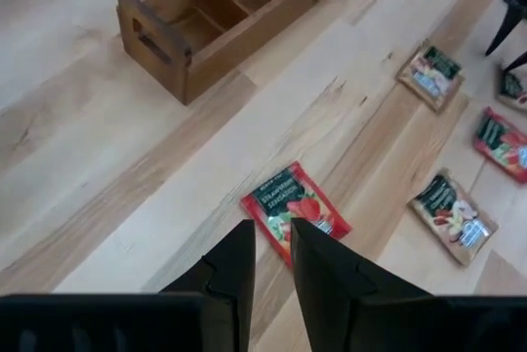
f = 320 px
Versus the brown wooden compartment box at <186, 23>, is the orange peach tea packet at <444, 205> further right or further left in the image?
right
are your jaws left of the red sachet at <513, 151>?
yes
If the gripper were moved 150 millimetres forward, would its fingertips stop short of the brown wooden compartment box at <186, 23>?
yes
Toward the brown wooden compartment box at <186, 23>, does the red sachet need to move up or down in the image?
up
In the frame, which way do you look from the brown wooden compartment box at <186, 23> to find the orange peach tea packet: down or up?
down
